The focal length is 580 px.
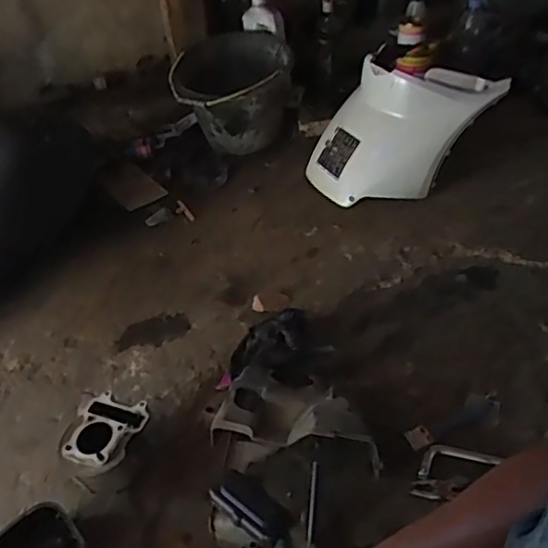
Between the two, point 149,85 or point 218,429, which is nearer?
point 218,429

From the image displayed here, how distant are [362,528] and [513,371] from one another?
1.145ft

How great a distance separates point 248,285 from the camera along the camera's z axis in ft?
3.49

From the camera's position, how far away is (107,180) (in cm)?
138.6

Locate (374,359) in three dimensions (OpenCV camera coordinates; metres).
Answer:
(0.164, 0.140, 0.955)

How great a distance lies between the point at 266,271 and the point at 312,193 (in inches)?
10.18

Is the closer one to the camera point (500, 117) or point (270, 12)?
point (500, 117)

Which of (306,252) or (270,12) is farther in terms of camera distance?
(270,12)

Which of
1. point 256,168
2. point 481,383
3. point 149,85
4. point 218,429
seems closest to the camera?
point 218,429

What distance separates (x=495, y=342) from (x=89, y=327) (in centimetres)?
74.0

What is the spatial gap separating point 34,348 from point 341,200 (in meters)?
0.67

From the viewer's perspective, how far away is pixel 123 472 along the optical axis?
2.681 ft

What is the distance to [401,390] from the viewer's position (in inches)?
35.98

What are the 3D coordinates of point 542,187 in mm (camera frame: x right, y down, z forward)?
(546, -176, 1191)

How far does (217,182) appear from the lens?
1.35 metres

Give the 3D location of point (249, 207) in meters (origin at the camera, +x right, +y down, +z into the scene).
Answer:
(-0.052, -0.141, 1.241)

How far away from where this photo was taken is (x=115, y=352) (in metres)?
1.04

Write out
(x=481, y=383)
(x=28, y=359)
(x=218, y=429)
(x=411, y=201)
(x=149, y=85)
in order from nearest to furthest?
(x=218, y=429)
(x=481, y=383)
(x=28, y=359)
(x=411, y=201)
(x=149, y=85)

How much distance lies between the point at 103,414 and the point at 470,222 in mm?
785

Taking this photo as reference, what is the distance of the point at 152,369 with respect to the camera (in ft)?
3.27

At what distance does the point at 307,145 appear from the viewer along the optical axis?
138.7 centimetres

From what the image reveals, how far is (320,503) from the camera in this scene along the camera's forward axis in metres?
0.80

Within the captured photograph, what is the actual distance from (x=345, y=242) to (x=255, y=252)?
0.588 ft
